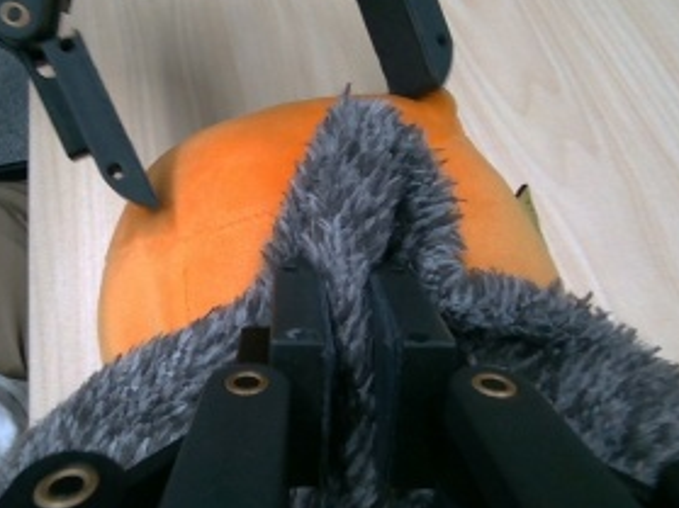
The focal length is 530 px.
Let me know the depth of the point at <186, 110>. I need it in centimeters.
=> 25.5cm
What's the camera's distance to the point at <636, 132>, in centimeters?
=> 26.4cm
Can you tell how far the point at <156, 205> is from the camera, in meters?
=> 0.126m
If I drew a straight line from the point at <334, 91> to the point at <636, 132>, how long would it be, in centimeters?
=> 14.4cm
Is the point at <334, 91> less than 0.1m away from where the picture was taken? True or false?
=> false
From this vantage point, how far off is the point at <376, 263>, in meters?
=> 0.086m
